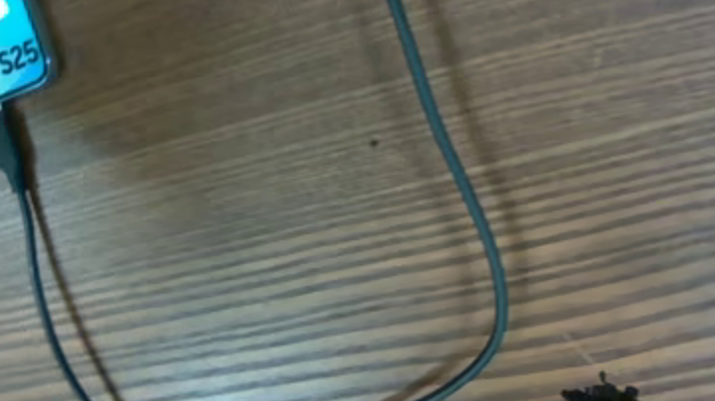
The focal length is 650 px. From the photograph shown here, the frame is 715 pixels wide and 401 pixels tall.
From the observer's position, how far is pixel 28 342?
0.269 meters

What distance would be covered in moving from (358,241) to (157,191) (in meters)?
0.080

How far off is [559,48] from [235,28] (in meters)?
0.109

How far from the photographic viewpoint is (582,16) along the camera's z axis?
21.1 cm

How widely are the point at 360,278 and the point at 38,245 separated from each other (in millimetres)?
136

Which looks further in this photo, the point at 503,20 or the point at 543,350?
the point at 543,350

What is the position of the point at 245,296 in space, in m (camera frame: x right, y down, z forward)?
(-0.044, 0.037, 0.249)

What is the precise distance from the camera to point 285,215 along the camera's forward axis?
0.239 meters

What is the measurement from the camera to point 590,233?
22.6cm

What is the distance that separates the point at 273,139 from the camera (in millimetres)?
234

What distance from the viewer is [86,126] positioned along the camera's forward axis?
24.3cm

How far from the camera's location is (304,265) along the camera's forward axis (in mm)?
242

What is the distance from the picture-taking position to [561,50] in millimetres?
215

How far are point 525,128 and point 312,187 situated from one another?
0.075m

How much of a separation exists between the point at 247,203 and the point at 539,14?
0.119m

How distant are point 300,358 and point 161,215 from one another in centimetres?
7.8

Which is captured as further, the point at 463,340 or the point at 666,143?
the point at 463,340

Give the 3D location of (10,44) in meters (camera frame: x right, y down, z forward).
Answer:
(-0.134, -0.060, 0.231)

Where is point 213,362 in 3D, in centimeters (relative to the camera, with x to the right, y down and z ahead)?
(-5.9, 6.5, 25.7)

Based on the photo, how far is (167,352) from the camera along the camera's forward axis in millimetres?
259

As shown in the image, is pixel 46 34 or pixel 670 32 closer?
pixel 670 32
